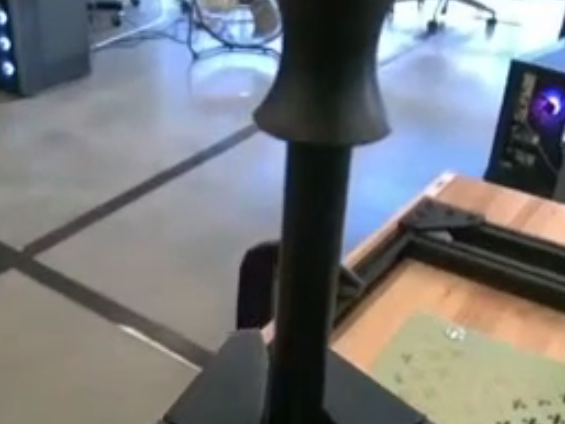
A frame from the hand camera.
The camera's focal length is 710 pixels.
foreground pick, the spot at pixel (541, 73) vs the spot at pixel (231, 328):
the spot at pixel (231, 328)
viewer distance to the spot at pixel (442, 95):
3.55m
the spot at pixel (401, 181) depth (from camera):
2.70m
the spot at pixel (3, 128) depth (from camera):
3.15m
